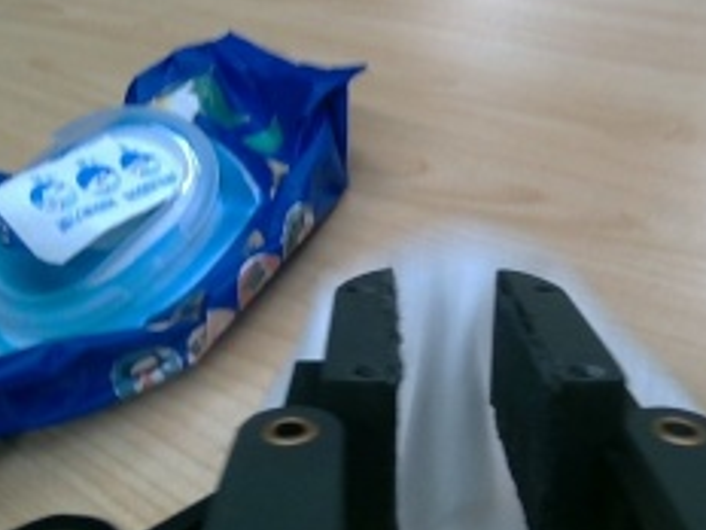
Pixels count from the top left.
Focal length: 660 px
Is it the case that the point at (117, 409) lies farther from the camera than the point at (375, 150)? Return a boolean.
False
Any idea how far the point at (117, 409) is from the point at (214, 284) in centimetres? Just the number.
5.0
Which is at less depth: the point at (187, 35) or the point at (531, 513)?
point at (531, 513)
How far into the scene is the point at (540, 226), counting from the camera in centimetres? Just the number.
24.2
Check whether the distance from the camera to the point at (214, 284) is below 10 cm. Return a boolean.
False
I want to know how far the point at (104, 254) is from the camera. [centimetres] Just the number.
23.2
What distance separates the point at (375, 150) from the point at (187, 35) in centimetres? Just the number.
16.8
